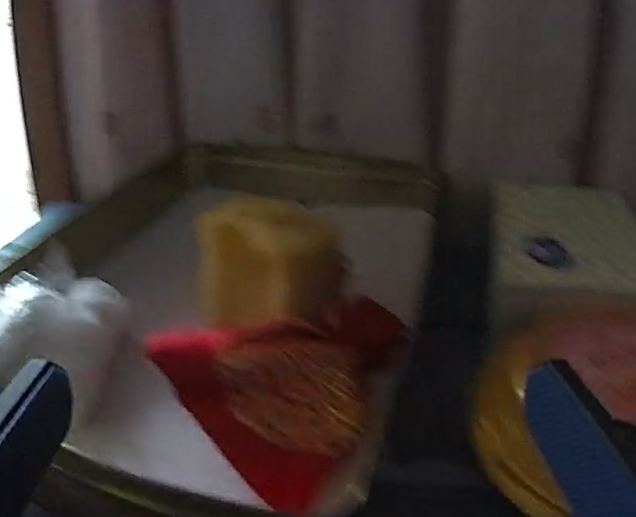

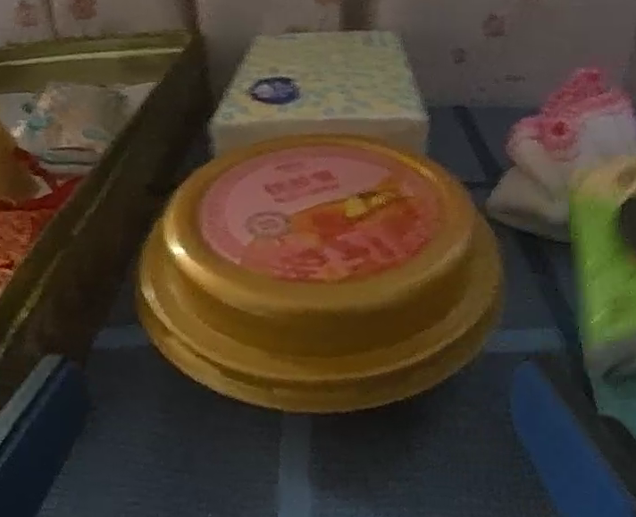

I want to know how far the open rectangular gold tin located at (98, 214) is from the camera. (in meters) About 0.19 m
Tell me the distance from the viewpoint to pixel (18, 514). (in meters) About 0.08 m
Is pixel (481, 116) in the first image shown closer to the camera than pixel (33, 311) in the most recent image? Nope
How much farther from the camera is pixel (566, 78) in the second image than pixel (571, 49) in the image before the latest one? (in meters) 0.05 m
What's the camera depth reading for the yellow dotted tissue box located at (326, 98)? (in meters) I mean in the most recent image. About 0.23 m
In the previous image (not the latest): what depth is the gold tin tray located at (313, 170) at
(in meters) About 0.39 m
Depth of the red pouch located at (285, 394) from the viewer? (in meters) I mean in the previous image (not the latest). About 0.19 m
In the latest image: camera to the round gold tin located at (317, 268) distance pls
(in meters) About 0.14 m
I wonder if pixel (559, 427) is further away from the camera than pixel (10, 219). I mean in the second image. Nope
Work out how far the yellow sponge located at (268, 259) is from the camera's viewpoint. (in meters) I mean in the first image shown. About 0.23 m
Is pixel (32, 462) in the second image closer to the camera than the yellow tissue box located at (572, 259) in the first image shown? Yep
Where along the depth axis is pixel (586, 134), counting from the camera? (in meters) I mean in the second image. About 0.22 m
